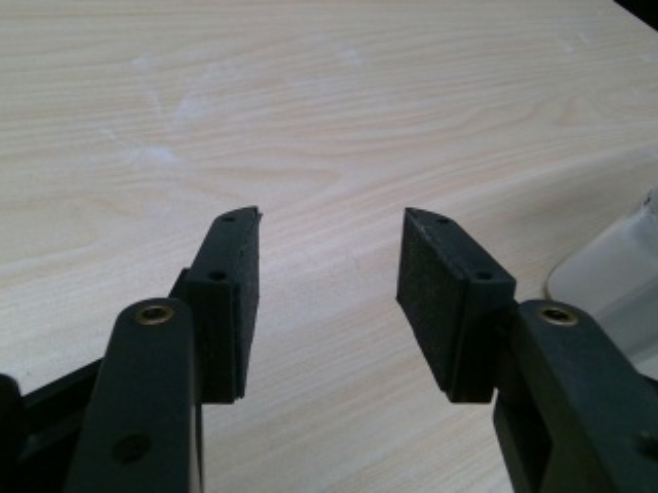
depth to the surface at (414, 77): 32.9 cm
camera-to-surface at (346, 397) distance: 17.5 cm
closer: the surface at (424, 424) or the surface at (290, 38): The surface at (424, 424)
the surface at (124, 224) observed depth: 19.1 cm
